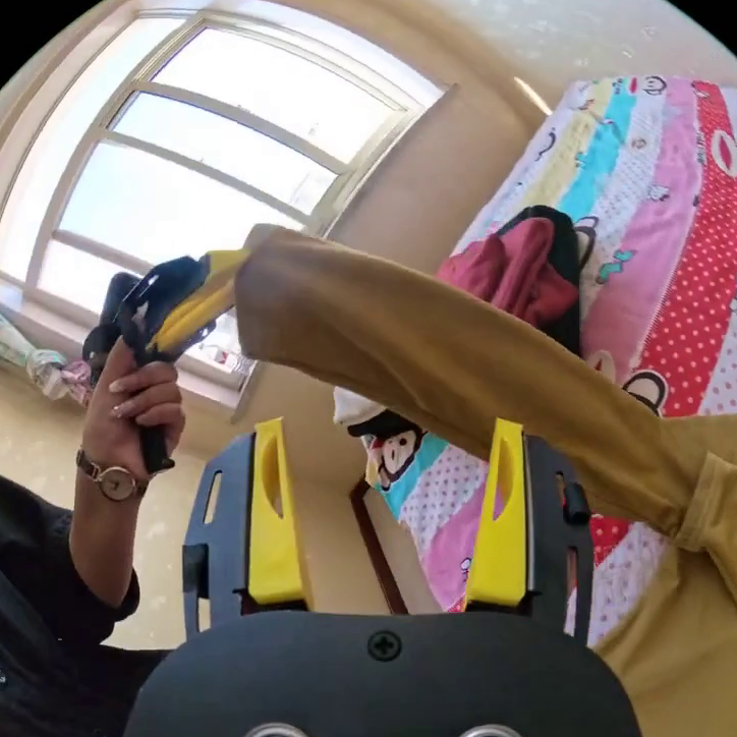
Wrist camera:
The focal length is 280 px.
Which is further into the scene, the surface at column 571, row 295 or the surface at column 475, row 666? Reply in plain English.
Checking the surface at column 571, row 295 against the surface at column 475, row 666, the farther from the camera turns out to be the surface at column 571, row 295.
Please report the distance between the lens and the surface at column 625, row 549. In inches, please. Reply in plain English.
The range from the camera to the surface at column 625, row 549 is 6.8 inches.
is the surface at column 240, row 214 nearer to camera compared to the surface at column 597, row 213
no
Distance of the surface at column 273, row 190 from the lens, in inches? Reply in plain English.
In camera coordinates, the surface at column 273, row 190 has a depth of 39.0 inches.
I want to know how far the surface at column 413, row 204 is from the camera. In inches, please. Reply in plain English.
The camera depth at the surface at column 413, row 204 is 37.8 inches.
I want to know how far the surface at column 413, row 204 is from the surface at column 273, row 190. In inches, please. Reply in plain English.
The surface at column 413, row 204 and the surface at column 273, row 190 sit about 21.0 inches from each other.
